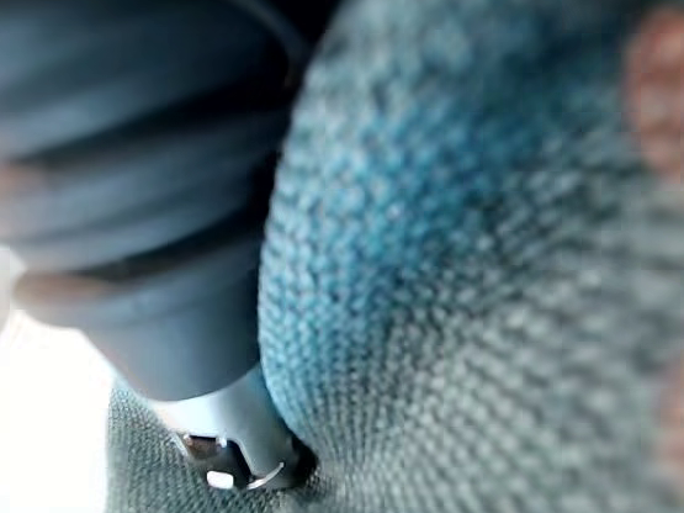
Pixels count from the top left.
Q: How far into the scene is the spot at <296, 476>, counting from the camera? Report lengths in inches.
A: 3.0 in
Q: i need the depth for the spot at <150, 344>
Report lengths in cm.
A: 6.0 cm
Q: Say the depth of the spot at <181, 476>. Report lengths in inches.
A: 3.1 in
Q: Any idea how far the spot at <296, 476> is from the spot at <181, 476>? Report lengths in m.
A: 0.026 m
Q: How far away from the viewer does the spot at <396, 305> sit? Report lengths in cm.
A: 5.1 cm
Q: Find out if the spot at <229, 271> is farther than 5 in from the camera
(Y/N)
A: N
